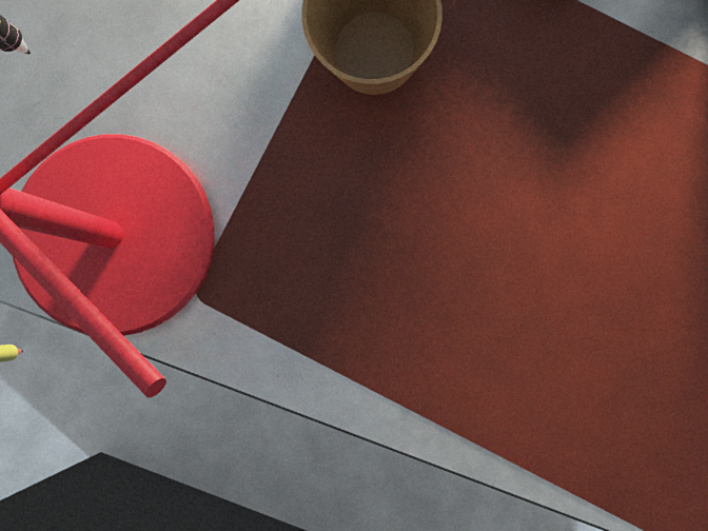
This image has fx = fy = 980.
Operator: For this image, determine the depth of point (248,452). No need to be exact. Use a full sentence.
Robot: The distance from the camera to point (248,452) is 1630 millimetres.
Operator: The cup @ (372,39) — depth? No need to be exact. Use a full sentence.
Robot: The cup @ (372,39) sits 714 millimetres from the camera.
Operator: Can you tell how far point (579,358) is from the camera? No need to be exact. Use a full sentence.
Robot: The picture puts point (579,358) at a depth of 702 millimetres.
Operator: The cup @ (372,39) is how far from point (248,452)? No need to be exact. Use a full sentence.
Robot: The segment joining point (248,452) and the cup @ (372,39) has a length of 1048 millimetres.
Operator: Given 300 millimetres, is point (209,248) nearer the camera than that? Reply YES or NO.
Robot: NO
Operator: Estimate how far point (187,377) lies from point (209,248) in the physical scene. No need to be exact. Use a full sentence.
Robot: The vector from point (209,248) to point (187,377) has a length of 973 millimetres.
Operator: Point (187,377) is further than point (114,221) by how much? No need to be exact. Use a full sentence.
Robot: With point (114,221) set to zero depth, point (187,377) sits at 934 millimetres.
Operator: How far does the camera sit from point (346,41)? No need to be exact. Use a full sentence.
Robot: The scene depth at point (346,41) is 715 millimetres.
